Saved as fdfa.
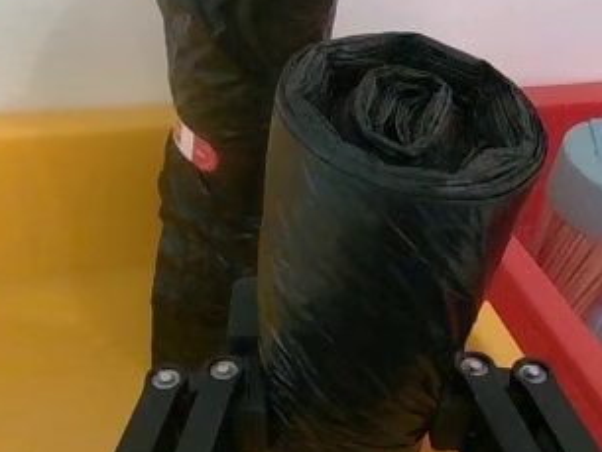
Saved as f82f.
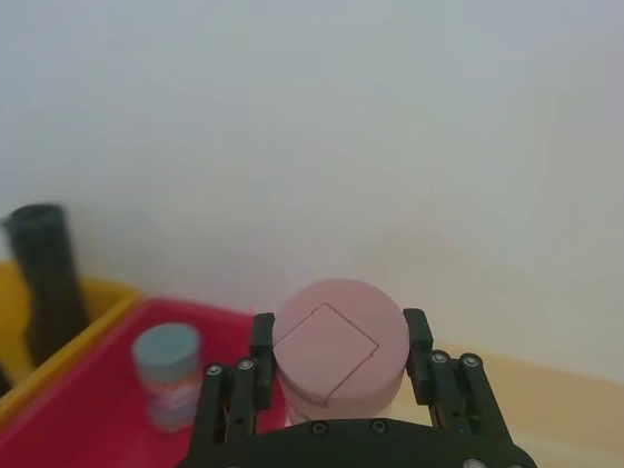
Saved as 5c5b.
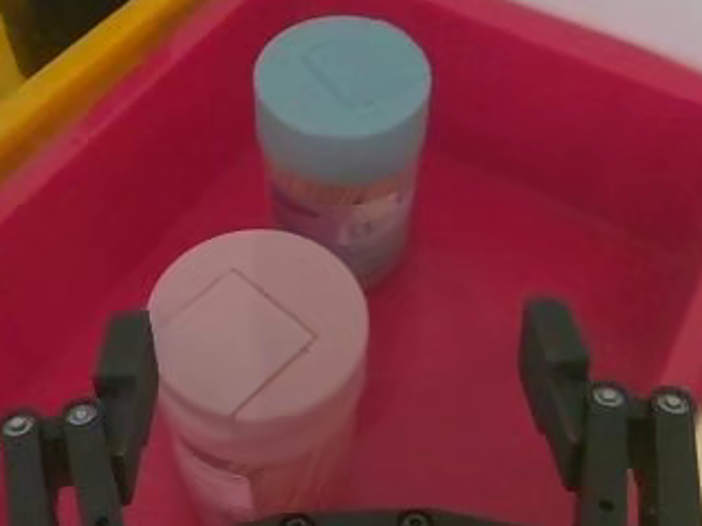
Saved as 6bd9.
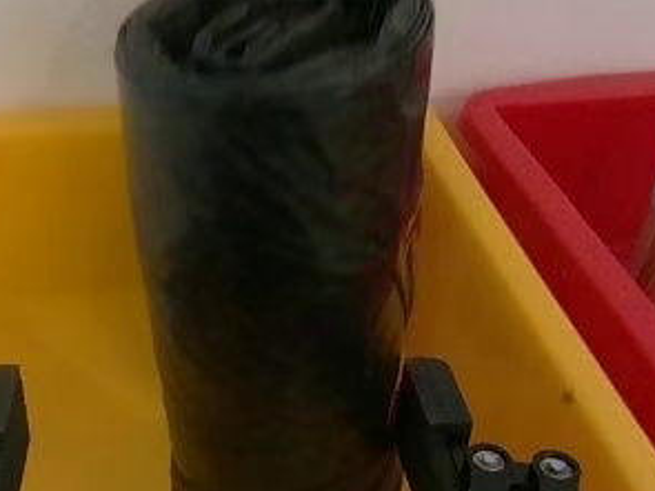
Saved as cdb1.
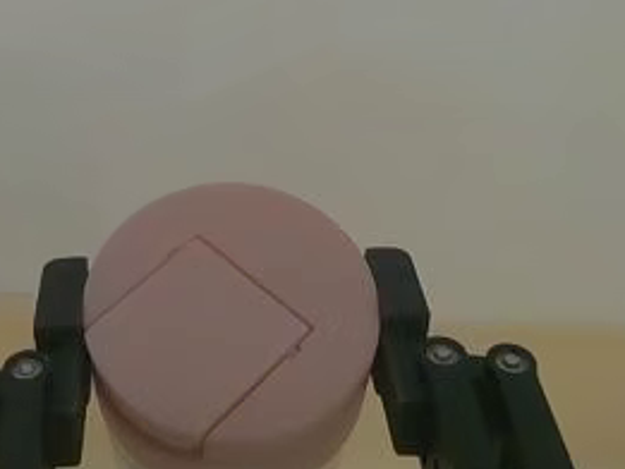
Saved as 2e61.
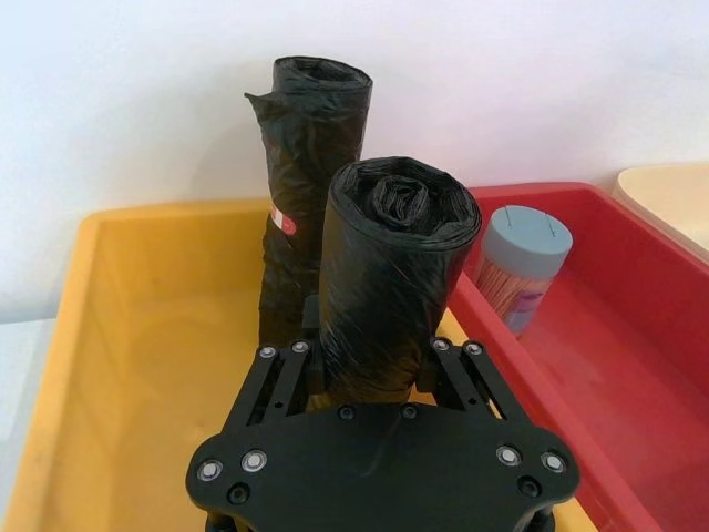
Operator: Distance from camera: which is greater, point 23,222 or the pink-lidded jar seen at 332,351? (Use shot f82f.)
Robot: point 23,222
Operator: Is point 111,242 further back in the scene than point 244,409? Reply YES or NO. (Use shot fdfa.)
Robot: YES.
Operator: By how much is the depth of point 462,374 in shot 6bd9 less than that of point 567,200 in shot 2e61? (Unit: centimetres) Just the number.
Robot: 9.1
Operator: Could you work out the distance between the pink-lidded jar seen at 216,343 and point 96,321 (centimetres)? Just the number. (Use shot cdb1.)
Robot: 2.1
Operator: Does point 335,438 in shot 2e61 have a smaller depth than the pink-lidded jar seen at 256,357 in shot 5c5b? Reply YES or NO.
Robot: YES.
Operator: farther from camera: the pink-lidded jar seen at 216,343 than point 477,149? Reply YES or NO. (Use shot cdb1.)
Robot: NO.
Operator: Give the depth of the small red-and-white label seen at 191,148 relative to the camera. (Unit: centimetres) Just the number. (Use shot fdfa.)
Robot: 22.8
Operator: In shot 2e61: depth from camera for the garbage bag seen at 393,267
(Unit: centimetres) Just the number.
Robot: 11.3
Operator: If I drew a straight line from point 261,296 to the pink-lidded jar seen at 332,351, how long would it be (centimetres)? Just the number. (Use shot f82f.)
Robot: 25.6
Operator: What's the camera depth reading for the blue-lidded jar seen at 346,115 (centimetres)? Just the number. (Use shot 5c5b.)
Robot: 22.6
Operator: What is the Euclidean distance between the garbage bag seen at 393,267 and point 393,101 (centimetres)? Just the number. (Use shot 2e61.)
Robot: 19.0
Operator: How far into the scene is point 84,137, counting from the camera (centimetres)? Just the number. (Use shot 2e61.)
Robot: 23.3
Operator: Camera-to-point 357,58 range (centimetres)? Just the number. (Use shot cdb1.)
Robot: 30.3
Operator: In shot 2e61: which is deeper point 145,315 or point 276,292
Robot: point 145,315
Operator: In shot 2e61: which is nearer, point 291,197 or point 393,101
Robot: point 291,197
